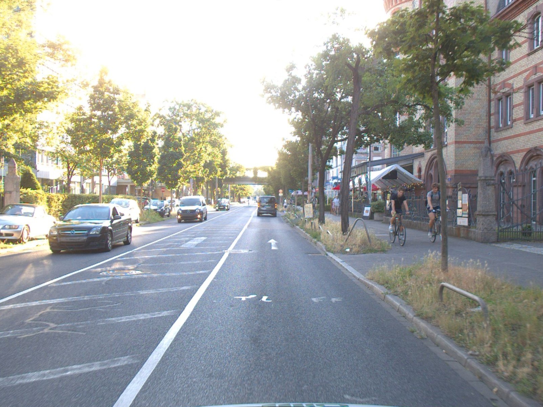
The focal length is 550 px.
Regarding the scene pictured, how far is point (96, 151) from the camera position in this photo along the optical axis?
96.3 feet

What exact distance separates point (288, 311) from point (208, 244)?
12125mm

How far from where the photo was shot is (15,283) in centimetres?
1004

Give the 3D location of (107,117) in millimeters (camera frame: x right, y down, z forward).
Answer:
(-8937, -4450, 29911)

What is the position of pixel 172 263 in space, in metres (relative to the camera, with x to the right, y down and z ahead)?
(-2.41, 1.39, 13.39)

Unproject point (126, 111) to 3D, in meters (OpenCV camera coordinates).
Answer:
(-8.16, -4.95, 30.91)

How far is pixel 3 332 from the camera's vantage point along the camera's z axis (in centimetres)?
613

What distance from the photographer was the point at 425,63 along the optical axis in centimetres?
1023

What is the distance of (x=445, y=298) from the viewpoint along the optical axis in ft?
23.8

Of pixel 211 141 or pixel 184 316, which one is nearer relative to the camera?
pixel 184 316

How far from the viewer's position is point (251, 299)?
8.54 m

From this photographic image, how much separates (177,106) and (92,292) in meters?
64.0

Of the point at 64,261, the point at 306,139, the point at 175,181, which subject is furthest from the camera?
the point at 175,181

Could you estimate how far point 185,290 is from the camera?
936cm

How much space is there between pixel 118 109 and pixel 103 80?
87.7 inches

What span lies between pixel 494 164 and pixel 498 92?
7.70 meters

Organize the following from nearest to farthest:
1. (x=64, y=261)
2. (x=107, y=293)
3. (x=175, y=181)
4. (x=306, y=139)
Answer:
1. (x=107, y=293)
2. (x=64, y=261)
3. (x=306, y=139)
4. (x=175, y=181)

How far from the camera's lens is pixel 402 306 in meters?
7.97

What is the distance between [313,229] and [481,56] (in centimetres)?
1682

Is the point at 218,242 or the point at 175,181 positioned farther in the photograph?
the point at 175,181

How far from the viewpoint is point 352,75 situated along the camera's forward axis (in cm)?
2133

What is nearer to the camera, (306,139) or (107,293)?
(107,293)

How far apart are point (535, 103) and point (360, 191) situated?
625 inches
